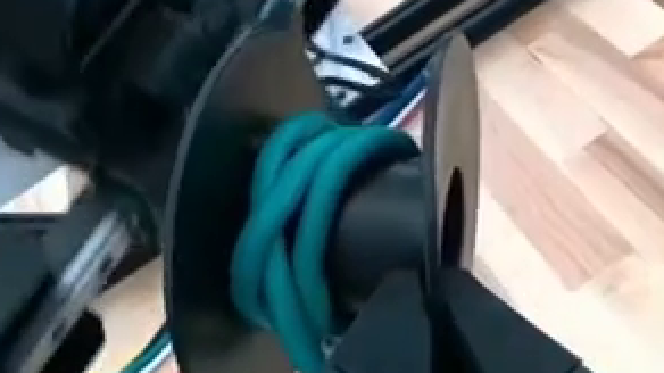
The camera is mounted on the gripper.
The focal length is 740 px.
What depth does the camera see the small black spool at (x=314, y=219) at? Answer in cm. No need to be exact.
12 centimeters.
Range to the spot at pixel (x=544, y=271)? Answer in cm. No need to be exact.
43 centimeters.
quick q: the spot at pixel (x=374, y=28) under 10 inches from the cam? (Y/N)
N.
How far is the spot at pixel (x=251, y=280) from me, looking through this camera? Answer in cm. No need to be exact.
12 centimeters.
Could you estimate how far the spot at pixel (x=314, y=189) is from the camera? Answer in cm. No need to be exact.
12 centimeters.
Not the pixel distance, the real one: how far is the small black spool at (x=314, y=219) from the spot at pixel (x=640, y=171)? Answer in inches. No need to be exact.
15 inches.
